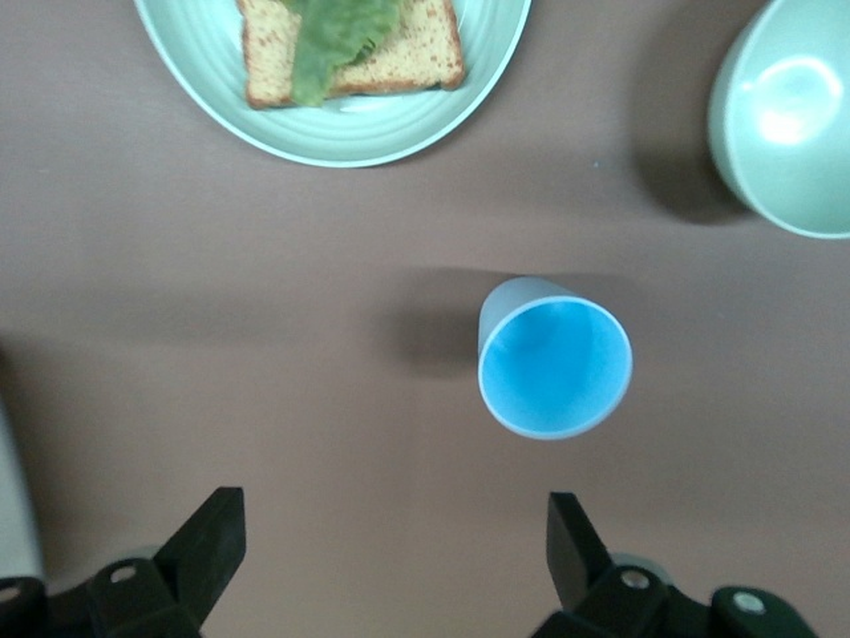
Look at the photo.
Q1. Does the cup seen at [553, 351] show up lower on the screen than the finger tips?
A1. No.

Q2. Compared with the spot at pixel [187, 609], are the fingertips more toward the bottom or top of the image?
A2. The fingertips are nearer the top of the image than the spot at pixel [187, 609].

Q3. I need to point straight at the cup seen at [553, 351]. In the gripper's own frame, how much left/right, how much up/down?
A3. It's 89 millimeters right and 31 millimeters up in the gripper's frame.

